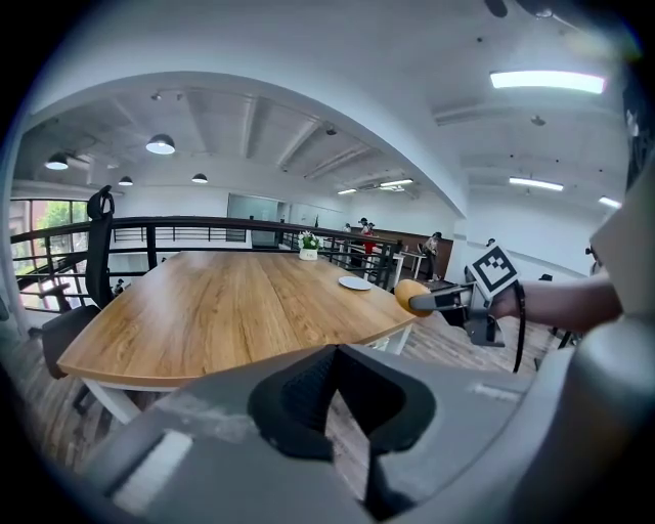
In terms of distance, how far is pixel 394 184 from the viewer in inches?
166.53

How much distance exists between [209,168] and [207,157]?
480mm

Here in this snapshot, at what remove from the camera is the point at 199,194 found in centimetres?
469.2

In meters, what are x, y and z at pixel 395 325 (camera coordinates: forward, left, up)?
(0.414, -0.195, -0.187)

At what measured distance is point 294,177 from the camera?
6318mm

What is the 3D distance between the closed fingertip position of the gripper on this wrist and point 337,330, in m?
0.282

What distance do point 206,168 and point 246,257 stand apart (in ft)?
22.011

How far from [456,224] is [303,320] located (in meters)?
5.413

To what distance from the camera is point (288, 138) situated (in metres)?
3.913

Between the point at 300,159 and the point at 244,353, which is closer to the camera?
the point at 244,353

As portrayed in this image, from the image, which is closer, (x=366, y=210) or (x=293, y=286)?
(x=293, y=286)

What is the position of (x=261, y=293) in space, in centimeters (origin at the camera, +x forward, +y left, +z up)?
(48.9, 22.8, -10.4)

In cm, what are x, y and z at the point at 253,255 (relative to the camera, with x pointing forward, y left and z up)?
(97.3, 50.9, 4.8)

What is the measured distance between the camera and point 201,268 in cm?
58.3

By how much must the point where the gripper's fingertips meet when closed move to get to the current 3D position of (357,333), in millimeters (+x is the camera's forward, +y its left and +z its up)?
(255, -64, -125)

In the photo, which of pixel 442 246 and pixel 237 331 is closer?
pixel 237 331

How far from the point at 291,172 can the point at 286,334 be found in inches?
291.72

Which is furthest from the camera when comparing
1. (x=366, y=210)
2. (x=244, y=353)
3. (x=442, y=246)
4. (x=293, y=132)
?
(x=366, y=210)

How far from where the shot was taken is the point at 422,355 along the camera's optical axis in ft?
4.130

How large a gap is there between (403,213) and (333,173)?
3.192m

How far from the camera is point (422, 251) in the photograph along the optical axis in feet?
14.867

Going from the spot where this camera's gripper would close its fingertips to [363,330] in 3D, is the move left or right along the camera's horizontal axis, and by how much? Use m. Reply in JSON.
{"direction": "right", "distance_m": 0.083}

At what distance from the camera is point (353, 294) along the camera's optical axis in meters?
0.601

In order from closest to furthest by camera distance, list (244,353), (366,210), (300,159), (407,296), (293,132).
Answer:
(244,353) < (407,296) < (293,132) < (300,159) < (366,210)

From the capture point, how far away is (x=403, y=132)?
1622 mm

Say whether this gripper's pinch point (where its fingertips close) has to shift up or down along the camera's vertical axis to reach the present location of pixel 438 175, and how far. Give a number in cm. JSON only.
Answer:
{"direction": "up", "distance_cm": 165.4}

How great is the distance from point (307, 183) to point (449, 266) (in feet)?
21.521
